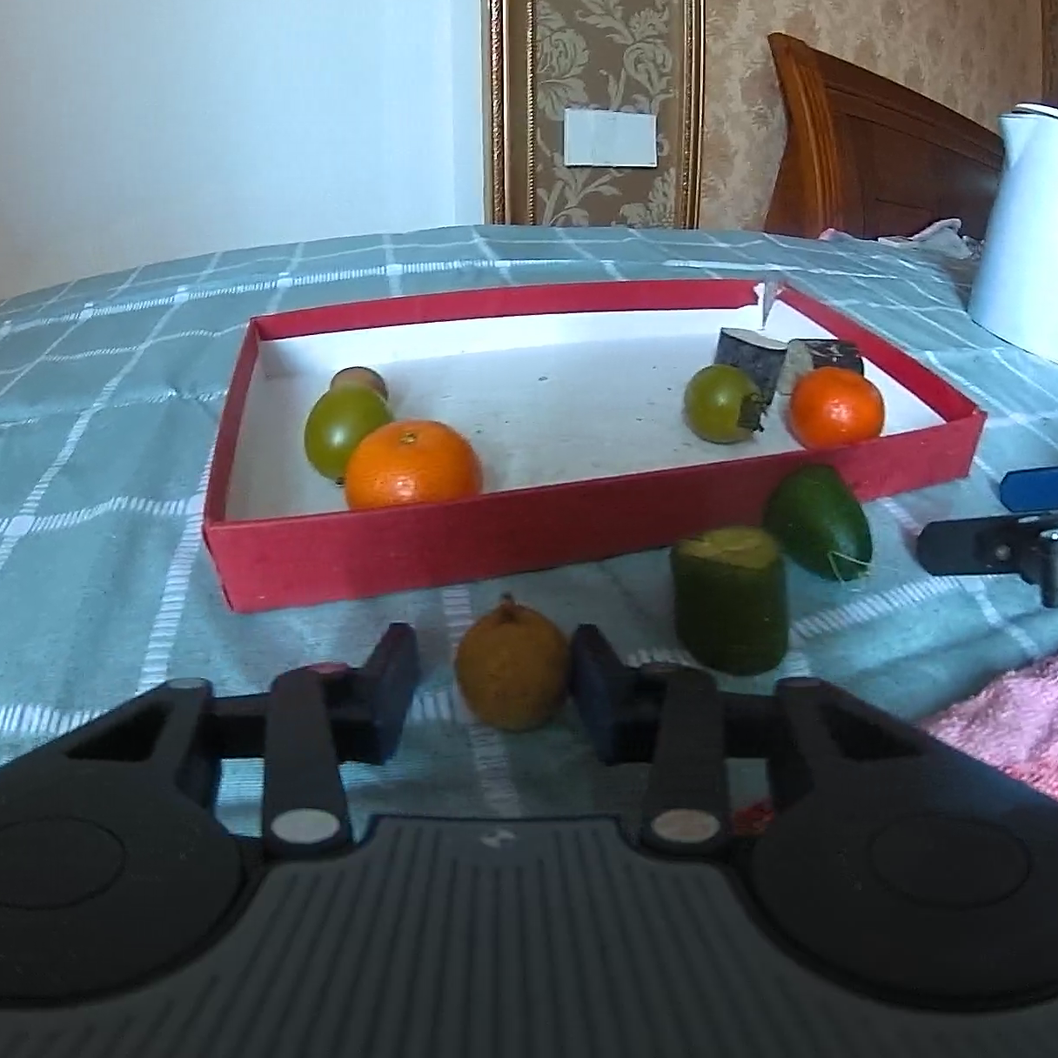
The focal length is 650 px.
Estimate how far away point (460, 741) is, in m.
0.149
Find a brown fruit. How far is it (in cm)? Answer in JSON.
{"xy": [512, 672], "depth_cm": 14.4}
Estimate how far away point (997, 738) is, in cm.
11.5
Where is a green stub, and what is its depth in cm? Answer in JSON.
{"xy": [730, 603], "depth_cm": 15.7}
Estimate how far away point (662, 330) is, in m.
0.372
